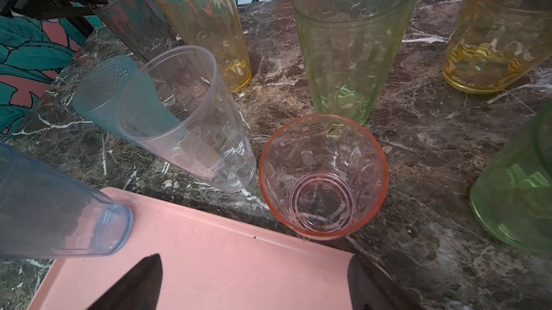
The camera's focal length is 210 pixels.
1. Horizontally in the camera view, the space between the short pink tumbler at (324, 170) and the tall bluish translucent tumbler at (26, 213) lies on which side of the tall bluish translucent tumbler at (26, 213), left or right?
right
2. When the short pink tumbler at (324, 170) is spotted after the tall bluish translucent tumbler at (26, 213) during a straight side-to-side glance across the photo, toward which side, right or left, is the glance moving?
right
